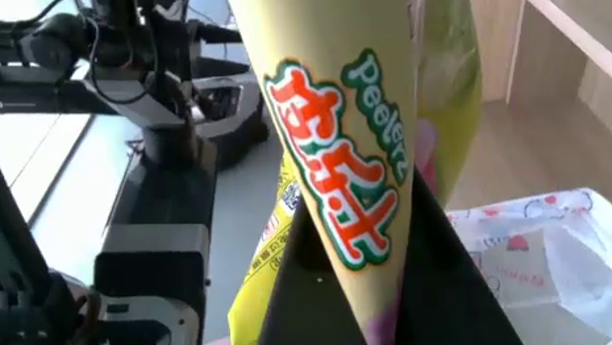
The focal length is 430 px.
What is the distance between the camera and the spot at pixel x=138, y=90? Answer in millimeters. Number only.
603
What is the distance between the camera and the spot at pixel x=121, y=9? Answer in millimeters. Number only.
555
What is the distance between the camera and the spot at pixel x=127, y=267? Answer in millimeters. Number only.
594
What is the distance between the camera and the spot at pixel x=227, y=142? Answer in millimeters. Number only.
1982
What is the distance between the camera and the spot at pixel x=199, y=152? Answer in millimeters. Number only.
762
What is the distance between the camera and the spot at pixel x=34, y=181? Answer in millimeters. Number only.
2208
